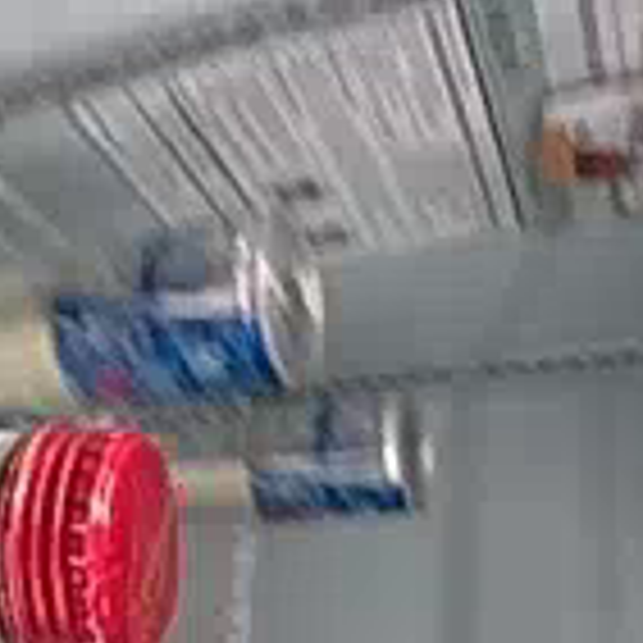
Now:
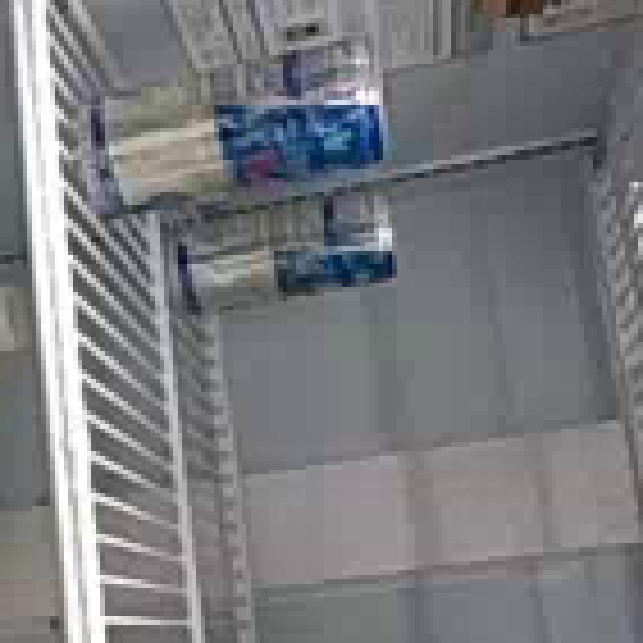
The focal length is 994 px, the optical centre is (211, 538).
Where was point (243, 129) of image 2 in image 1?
[84, 335]
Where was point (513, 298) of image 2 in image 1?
[635, 539]
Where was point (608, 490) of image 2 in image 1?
out of view
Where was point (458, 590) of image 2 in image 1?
out of view
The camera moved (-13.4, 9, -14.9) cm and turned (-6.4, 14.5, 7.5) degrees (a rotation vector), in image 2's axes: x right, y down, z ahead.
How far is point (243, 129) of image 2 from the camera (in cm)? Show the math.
In image 1: (84, 335)
Lens distortion: small
Corrected for the turn = (84, 335) rotated by (6.4, -14.5, -7.5) degrees = (-231, 234)
Shift in x = -231 - 243 = -474 px
Pixels from centre = -231 - 211 = -442 px
Depth = (focal length * move right - pixels from centre * move ahead) / shift = (994 * (-13.4) - (-442) * (-14.9)) / (-474) = (-13319.6 - 6585.8) / (-474) = -19905.4 / (-474) = 42.0 cm
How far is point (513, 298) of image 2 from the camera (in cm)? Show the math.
In image 1: (635, 539)
Lens distortion: small
Corrected for the turn = (635, 539) rotated by (6.4, -14.5, -7.5) degrees = (354, 395)
Shift in x = 354 - 513 = -159 px
Pixels from centre = 354 - 211 = 143 px
Depth = (focal length * move right - pixels from centre * move ahead) / shift = (994 * (-13.4) - 143 * (-14.9)) / (-159) = (-13319.6 - (-2130.7)) / (-159) = -11188.9 / (-159) = 70.4 cm
